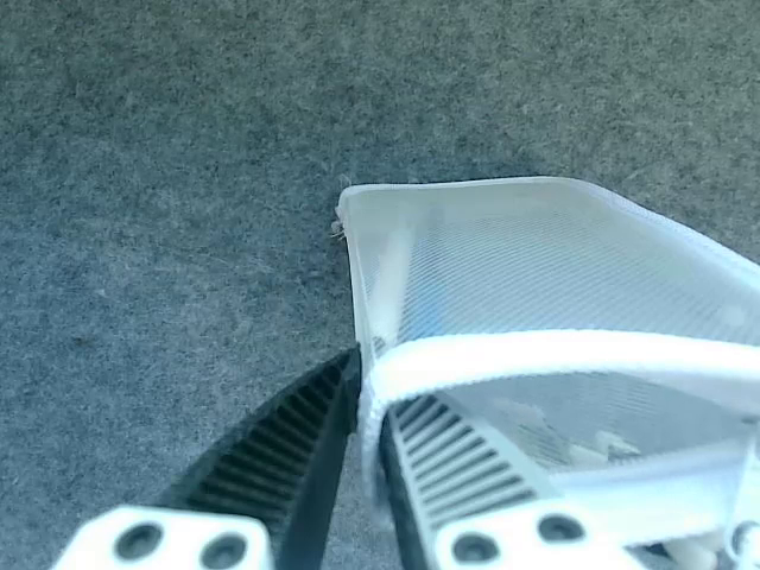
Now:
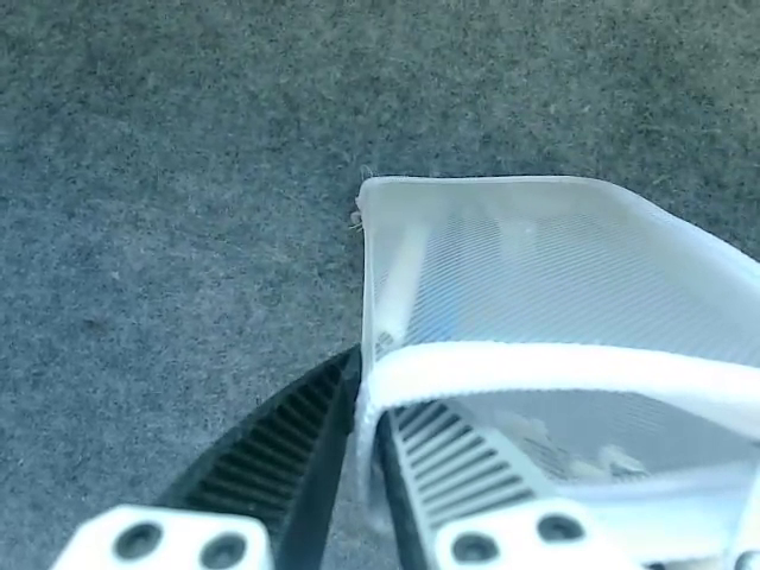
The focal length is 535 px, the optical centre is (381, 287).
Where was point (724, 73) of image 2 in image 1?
[694, 65]
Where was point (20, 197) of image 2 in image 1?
[6, 220]
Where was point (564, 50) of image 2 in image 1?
[535, 51]
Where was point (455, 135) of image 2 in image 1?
[430, 140]
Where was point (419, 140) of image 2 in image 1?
[395, 146]
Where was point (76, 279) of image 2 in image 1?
[63, 298]
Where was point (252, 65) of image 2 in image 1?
[228, 80]
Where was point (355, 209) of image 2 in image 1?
[335, 218]
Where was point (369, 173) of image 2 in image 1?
[348, 182]
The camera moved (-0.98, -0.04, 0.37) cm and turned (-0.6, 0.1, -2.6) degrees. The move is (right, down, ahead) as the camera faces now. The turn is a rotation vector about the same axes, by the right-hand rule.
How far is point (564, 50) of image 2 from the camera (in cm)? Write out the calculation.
Match in image 1: (535, 51)
Lens distortion: small
With the camera's turn undone = (535, 51) rotated by (0.6, -0.1, 2.6) degrees = (545, 52)
Parallax in x = 545 - 564 = -19 px
Pixels from centre = 545 - 381 = 164 px
Depth = (focal length * move right - pixels from centre * move ahead) / parallax = (535 * (-0.98) - 164 * 0.37) / (-19) = (-524.3 - 60.68) / (-19) = -584.98 / (-19) = 30.8 cm
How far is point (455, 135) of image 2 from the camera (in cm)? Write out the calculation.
Match in image 1: (430, 140)
Lens distortion: small
With the camera's turn undone = (430, 140) rotated by (0.6, -0.1, 2.6) degrees = (436, 136)
Parallax in x = 436 - 455 = -19 px
Pixels from centre = 436 - 381 = 55 px
Depth = (focal length * move right - pixels from centre * move ahead) / parallax = (535 * (-0.98) - 55 * 0.37) / (-19) = (-524.3 - 20.35) / (-19) = -544.65 / (-19) = 28.7 cm
